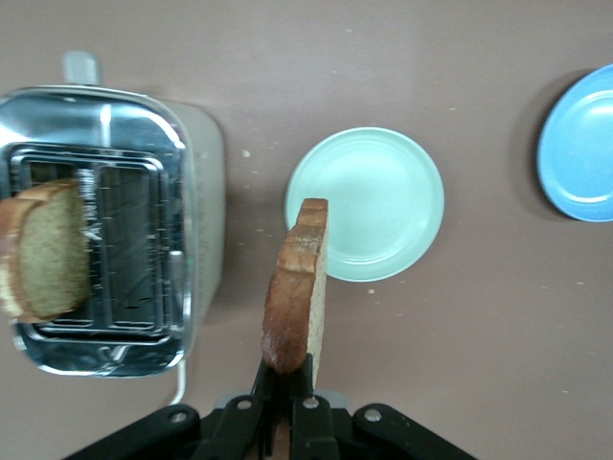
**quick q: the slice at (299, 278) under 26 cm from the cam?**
Yep.

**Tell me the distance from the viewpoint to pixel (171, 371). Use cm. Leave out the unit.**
54.3

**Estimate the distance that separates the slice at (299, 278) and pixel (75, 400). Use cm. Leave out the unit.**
57.2

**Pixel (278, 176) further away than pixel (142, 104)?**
Yep.

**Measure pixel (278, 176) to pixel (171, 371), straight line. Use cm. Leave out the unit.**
32.7

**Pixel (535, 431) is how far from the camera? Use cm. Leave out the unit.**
61.8

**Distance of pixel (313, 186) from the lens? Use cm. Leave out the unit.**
47.1

